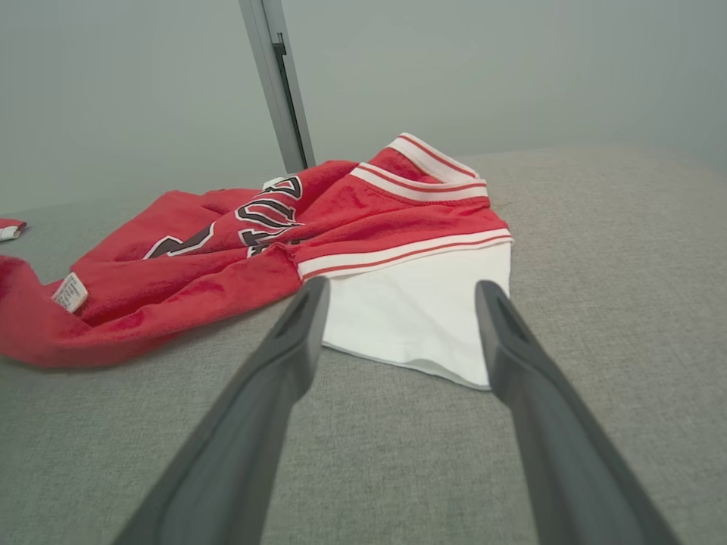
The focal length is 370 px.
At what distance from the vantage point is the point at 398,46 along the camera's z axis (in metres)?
0.65

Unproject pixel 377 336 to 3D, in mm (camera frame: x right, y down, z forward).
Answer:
(9, 38, 224)

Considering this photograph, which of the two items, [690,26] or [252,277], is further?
[690,26]

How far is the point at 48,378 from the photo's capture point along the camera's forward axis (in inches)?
9.68

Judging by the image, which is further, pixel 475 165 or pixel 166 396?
pixel 475 165

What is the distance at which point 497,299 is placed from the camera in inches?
3.73

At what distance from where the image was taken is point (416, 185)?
0.32 m

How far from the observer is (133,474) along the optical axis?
0.19 m

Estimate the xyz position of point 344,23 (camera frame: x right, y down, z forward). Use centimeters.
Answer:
(-3.3, -42.9, 63.3)

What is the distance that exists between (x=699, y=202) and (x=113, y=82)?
91.4 cm

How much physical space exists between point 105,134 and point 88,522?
0.80m

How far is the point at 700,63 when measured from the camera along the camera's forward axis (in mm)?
606

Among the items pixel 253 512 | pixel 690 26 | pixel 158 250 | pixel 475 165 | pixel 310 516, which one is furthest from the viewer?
pixel 690 26

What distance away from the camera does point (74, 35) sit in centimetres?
66.6

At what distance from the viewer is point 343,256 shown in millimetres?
275

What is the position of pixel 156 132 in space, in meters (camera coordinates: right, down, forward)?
(-0.405, -0.276, 0.762)

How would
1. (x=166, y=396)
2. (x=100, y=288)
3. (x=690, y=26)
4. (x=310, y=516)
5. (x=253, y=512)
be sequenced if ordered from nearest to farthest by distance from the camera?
(x=253, y=512) → (x=310, y=516) → (x=166, y=396) → (x=100, y=288) → (x=690, y=26)

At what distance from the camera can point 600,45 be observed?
0.61 m

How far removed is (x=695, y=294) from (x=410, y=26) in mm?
618

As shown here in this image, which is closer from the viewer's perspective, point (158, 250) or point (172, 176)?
point (158, 250)

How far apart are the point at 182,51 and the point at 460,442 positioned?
30.53 inches

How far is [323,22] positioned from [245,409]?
726mm

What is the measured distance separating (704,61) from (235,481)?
95.9 cm
